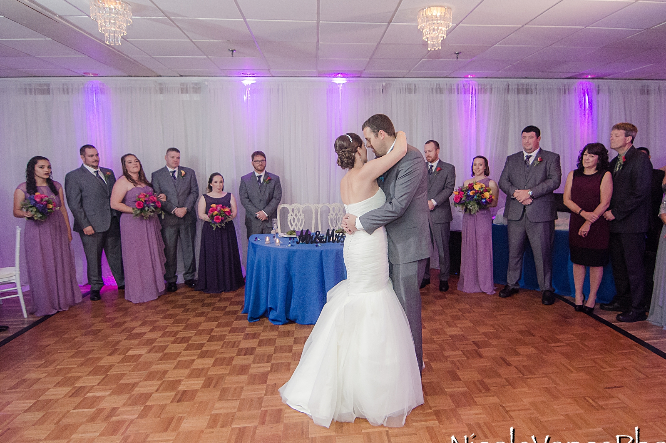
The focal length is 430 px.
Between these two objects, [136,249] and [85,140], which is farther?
[85,140]

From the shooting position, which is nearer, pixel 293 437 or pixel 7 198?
pixel 293 437

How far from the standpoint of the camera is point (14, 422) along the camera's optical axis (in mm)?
3093

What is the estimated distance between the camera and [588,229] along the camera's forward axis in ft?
14.4

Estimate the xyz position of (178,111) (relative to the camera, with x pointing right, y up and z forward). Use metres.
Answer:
(-2.45, 1.77, 6.95)

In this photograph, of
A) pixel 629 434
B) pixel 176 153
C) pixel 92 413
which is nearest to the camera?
pixel 629 434

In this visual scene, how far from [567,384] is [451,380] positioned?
0.86 meters

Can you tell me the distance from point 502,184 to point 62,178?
666 cm

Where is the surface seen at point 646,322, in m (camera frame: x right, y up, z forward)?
(3.22, -1.03, 4.22)

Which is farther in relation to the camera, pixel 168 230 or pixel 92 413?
pixel 168 230

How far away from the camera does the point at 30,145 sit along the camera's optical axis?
6.94 m

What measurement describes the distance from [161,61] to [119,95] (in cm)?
155

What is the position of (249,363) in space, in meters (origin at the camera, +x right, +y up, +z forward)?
(-0.69, -1.19, 3.77)

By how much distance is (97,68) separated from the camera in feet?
20.4

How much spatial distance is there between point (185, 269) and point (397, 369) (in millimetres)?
4293

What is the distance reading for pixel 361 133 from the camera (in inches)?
284

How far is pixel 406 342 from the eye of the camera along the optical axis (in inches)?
112

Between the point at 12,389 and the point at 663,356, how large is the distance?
5.21 metres

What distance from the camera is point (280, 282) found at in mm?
4510

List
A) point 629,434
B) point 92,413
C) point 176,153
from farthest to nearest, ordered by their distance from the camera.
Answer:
1. point 176,153
2. point 92,413
3. point 629,434

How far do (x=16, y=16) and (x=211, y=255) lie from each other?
3209mm

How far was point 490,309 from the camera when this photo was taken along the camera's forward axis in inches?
189

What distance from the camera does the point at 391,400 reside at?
2.77 metres
